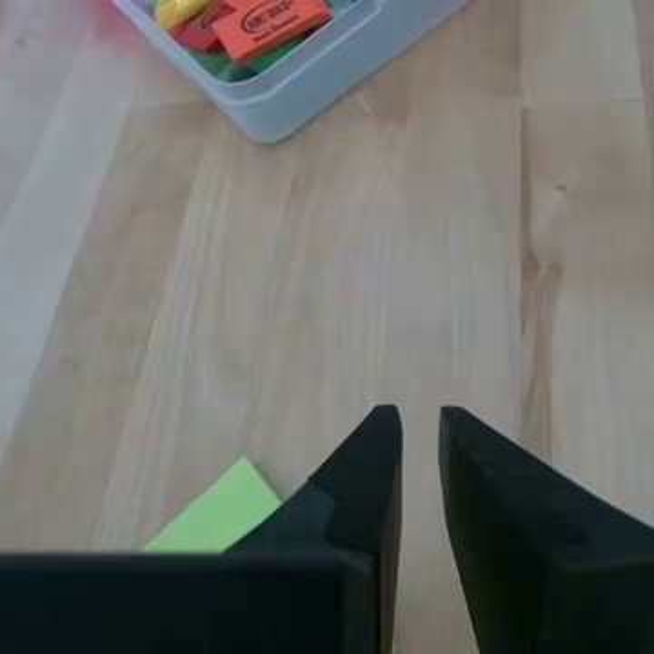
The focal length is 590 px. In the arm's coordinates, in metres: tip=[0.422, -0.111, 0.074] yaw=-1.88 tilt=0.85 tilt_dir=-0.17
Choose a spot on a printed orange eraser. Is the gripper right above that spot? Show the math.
Printed orange eraser: at (247, 35)
Spot straight below the gripper: (444, 516)
Gap right in the picture ≈ -0.070 m
Gap up in the picture ≈ 0.198 m
Picture right, in the arm's axes = (cos(yaw), sin(yaw)) = (cos(-1.88), sin(-1.88)) = (-0.304, -0.953)
Picture up, in the arm's axes = (-sin(yaw), cos(yaw)) = (0.953, -0.304)
Move = gap right · picture right + gap up · picture up = -0.070 · (-0.304, -0.953) + 0.198 · (0.953, -0.304) = (0.210, 0.007) m
New position = tip + move = (0.422, -0.111) + (0.210, 0.007) = (0.632, -0.104) m
Distance to move = √(0.210² + 0.007²) = 0.210 m
Lined up (within 0.02 m)? 0.210 ≥ 0.02, so no
